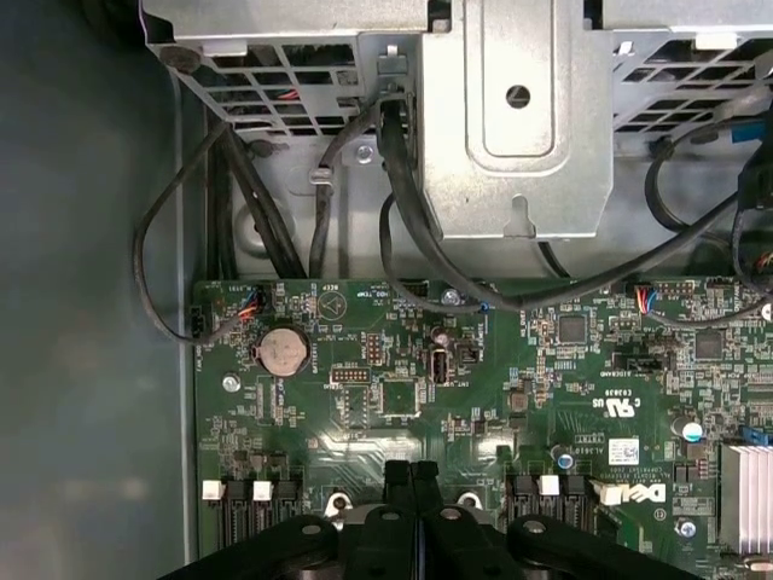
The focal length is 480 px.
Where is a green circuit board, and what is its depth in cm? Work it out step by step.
Position in the image: (492, 393)
Edge pixels: (195, 410), (738, 433)
Span in pixels = sqrt((738 - 195)**2 + (433 - 410)**2) = 543 px
Actual span ~ 23.3 cm
Depth = focal length * actual span / span in pixels = 480 * 23.3 / 543 = 20.6 cm
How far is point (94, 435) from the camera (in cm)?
14.2
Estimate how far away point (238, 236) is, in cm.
22.0
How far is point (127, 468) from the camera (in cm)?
15.9
